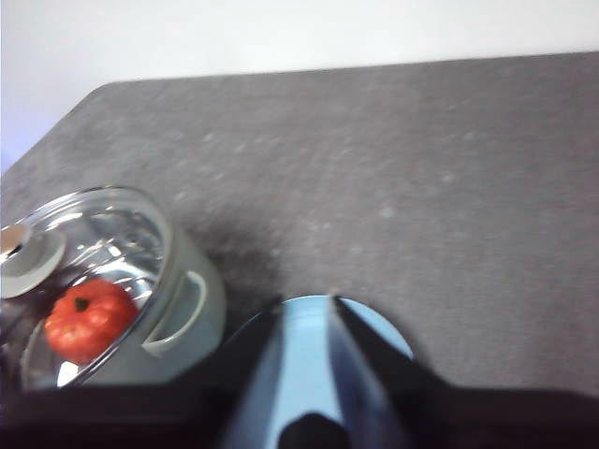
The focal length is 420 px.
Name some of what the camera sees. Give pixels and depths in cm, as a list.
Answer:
- pumpkin (89, 319): 38.1 cm

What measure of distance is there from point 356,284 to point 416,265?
0.07m

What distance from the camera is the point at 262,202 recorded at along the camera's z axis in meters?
0.58

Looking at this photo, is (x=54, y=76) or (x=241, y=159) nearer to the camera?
(x=241, y=159)

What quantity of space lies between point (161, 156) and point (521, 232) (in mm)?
566

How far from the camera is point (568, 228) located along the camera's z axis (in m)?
0.43

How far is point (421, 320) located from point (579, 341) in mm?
130

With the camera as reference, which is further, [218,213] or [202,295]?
[218,213]

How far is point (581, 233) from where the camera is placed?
0.42 meters

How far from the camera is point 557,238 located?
0.43 metres

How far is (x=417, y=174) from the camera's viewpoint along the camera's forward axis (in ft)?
1.75

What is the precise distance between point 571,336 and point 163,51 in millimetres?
862

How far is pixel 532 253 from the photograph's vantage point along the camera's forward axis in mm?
422

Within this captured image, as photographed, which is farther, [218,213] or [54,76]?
[54,76]

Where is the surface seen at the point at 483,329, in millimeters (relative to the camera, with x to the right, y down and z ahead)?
(161, 97, 387)

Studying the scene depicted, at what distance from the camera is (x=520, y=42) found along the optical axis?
25.01 inches

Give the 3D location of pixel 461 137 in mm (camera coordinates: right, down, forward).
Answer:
(204, -114, 557)

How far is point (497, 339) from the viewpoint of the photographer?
1.242 feet
